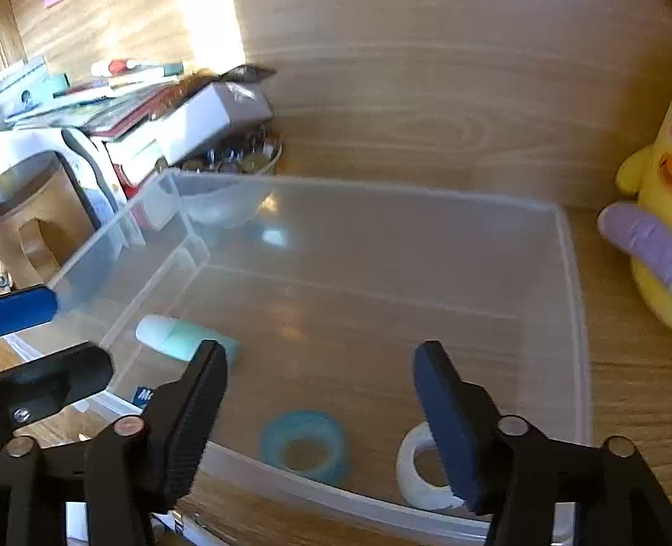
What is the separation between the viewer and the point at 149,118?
27.6 cm

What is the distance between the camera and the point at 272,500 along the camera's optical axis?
0.533 ft

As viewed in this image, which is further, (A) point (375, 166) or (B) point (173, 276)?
(A) point (375, 166)

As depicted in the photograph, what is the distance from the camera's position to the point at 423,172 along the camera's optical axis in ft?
1.05

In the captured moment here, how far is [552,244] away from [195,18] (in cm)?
32.8

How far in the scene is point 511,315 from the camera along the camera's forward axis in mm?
223

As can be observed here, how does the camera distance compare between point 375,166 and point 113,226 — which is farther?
point 375,166

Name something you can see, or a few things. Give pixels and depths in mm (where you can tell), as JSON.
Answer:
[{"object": "blue tape roll", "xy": [305, 444], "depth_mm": 182}, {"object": "white tape roll", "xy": [423, 473]}]

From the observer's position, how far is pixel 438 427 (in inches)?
3.63

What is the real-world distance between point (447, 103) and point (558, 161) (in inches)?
4.07

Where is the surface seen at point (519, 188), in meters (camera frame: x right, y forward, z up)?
(0.156, 0.300, 0.070)

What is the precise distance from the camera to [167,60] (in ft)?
1.02

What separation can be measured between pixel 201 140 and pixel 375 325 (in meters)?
0.19

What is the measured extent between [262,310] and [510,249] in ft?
0.52

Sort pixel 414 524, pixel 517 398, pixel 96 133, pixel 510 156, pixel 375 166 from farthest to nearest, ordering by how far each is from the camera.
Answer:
pixel 375 166 > pixel 510 156 > pixel 96 133 > pixel 517 398 > pixel 414 524

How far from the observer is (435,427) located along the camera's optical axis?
3.67 inches

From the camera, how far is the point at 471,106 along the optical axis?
0.880ft

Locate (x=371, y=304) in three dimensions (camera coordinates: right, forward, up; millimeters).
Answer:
(23, 246, -20)
